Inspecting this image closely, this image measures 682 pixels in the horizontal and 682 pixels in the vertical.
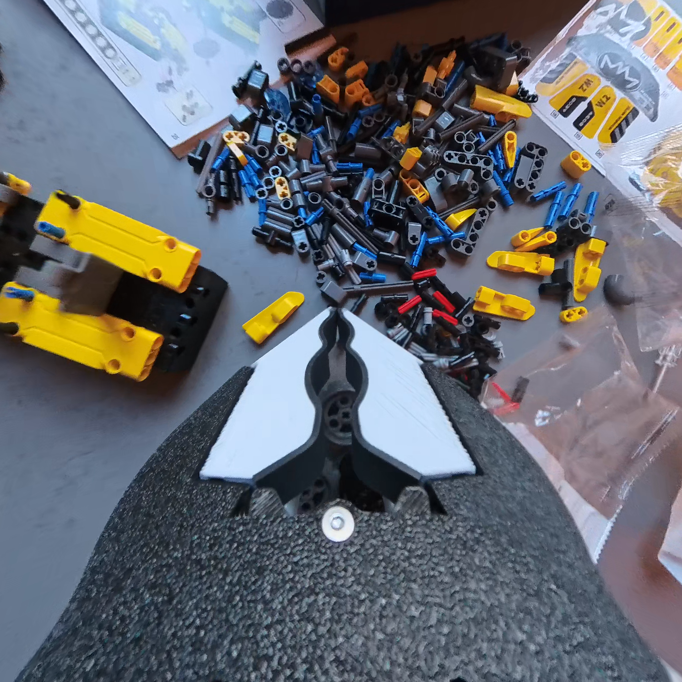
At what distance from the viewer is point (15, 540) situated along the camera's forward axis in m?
0.15

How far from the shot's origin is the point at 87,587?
4.7cm

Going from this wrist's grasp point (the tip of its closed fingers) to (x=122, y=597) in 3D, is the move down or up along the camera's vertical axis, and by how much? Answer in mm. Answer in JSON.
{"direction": "down", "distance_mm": 53}

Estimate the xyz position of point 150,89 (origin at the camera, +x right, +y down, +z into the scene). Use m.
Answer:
(-0.116, -0.153, 0.174)

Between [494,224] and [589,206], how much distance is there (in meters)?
0.06

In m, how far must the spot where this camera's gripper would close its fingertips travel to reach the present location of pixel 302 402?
0.08

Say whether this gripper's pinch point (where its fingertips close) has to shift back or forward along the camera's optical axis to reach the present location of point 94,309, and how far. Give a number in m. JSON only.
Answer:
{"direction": "back", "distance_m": 0.031}

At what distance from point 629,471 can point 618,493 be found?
1.5 centimetres

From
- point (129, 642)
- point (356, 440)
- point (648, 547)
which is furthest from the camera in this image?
point (648, 547)

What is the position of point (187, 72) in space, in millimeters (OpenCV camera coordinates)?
(-94, -165, 176)

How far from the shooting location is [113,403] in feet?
0.53

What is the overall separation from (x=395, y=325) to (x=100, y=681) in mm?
156

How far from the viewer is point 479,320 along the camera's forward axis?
17.2 centimetres

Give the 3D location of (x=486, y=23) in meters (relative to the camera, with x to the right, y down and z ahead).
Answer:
(0.097, -0.211, 0.190)

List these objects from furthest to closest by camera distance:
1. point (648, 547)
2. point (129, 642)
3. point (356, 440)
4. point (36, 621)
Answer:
point (648, 547) > point (36, 621) > point (356, 440) > point (129, 642)

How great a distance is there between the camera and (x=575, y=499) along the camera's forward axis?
0.541 ft

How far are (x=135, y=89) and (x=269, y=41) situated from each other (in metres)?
0.09

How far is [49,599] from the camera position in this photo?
0.15 m

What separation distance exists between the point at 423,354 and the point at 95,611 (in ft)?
0.50

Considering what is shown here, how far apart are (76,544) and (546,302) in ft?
1.01

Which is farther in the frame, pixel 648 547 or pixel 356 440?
pixel 648 547

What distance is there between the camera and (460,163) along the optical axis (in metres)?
0.17

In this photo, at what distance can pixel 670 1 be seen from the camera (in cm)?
19.9

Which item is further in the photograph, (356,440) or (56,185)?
(56,185)

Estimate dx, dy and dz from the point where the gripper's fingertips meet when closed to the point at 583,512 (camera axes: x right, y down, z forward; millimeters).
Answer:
(142, 115, 15)

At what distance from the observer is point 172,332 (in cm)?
14.4

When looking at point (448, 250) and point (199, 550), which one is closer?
point (199, 550)
